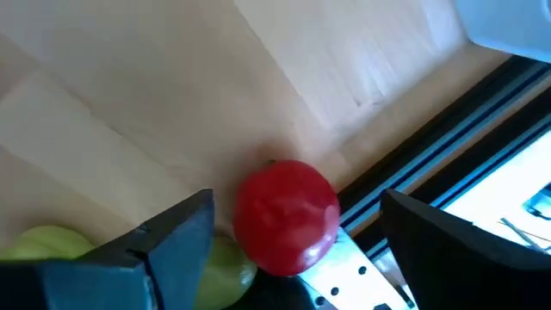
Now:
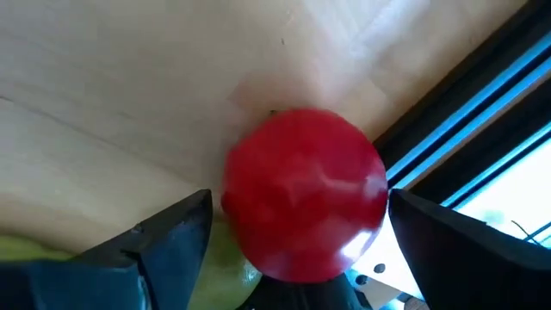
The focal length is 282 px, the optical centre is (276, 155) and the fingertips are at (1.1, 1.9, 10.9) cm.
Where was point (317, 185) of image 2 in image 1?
[299, 205]
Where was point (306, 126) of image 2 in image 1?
[294, 170]
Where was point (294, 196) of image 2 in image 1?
[284, 211]
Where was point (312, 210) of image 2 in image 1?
[295, 220]
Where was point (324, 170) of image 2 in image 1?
[304, 198]
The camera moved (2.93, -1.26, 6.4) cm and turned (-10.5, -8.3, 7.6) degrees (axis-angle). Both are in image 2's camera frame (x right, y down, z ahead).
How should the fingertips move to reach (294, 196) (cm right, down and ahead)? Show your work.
Same point in image 1: (284, 211)
Lens distortion: small
Without the rotation = (284, 211) rotated by (10.5, 8.3, -7.6) degrees = (329, 155)
Shift in y = 155 - 196 = -41 px
Pixels from centre = 155 - 155 = 0 px
Depth = (focal length * move down - pixels from centre * move ahead) / shift = (282 * (-1.26) - 0 * 6.4) / (-41) = (-355.32 - 0) / (-41) = -355.32 / (-41) = 8.7 cm
Right of the camera = (x - centre x) * depth / focal length = (294 - 276) * 8.7 / 282 = 0.6 cm
Down from the camera = (y - centre y) * depth / focal length = (196 - 155) * 8.7 / 282 = 1.3 cm
Offset = (right, down, depth) - fingertips = (0.6, 1.3, 8.7) - (1.1, 1.9, 10.9) = (-0.5, -0.6, -2.2) cm
If I closed now, would that point be between the fingertips? maybe
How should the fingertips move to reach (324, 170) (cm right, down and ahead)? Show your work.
Same point in image 1: (304, 198)
Lens distortion: small
Without the rotation = (304, 198) rotated by (10.5, 8.3, -7.6) degrees = (348, 140)
Shift in y = 140 - 170 = -30 px
Pixels from centre = 140 - 155 = -15 px
Depth = (focal length * move down - pixels from centre * move ahead) / shift = (282 * (-1.26) - (-15) * 6.4) / (-30) = (-355.32 - (-96)) / (-30) = -259.32 / (-30) = 8.6 cm
Right of the camera = (x - centre x) * depth / focal length = (324 - 276) * 8.6 / 282 = 1.5 cm
Down from the camera = (y - centre y) * depth / focal length = (170 - 155) * 8.6 / 282 = 0.5 cm
Offset = (right, down, depth) - fingertips = (1.5, 0.5, 8.6) - (1.1, 1.9, 10.9) = (0.4, -1.4, -2.3) cm
If I closed now, would that point be between the fingertips? no
